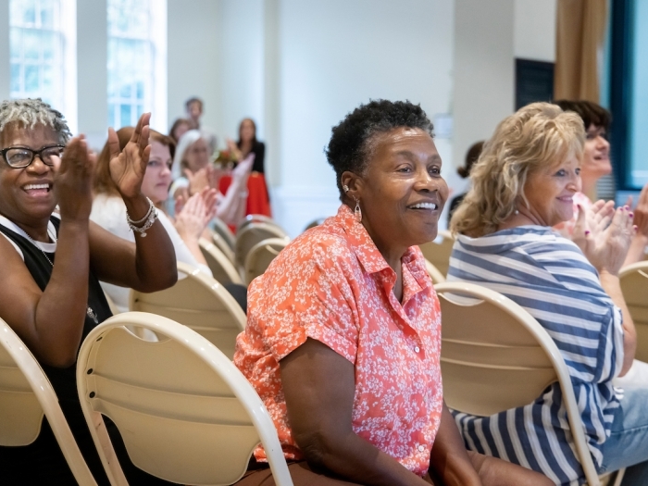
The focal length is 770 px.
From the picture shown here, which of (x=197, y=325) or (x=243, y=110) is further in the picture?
(x=243, y=110)

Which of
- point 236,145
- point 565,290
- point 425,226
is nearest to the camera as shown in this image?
point 425,226

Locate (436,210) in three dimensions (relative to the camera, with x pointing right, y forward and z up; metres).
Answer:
(0.21, 1.44, 0.06)

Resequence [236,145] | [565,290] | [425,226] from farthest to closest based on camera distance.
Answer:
[236,145], [565,290], [425,226]

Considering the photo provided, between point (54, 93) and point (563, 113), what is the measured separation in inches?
324

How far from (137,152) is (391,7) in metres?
7.35

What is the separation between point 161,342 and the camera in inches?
43.6

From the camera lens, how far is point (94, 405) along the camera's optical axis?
1250 millimetres

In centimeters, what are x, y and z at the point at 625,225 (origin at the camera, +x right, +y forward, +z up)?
(76, 194, 4)

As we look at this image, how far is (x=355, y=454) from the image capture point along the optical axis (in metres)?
1.24

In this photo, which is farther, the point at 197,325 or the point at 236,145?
the point at 236,145

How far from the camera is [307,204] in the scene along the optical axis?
29.8 ft

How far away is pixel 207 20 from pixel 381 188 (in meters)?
9.38

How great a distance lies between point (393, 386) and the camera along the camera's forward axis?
1.32 meters

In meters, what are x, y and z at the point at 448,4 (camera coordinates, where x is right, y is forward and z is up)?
(1.34, 8.28, 2.58)

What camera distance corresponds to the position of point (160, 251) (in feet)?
5.71

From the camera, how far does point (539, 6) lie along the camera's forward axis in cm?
841

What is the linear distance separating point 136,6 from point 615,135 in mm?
6201

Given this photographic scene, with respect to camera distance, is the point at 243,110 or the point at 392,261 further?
the point at 243,110

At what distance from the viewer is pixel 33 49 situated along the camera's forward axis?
902 cm

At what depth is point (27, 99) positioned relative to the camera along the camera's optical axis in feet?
5.24

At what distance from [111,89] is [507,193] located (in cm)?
868

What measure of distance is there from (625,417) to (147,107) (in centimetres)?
905
